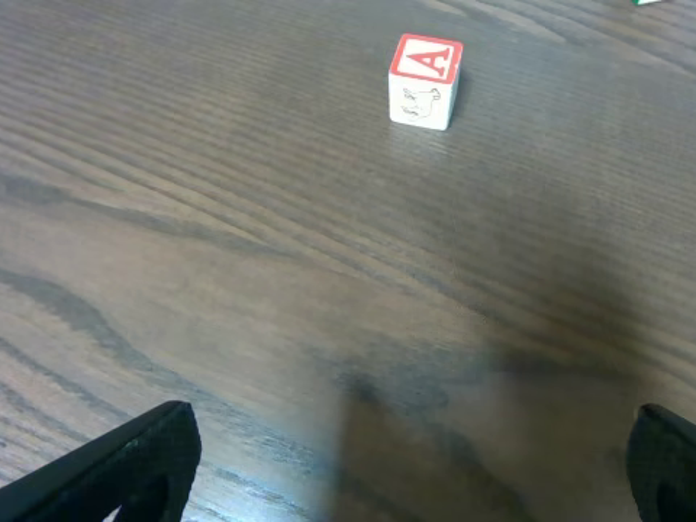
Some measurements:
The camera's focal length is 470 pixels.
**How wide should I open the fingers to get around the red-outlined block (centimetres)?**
3.0 cm

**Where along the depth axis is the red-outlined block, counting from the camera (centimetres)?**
22.1 cm

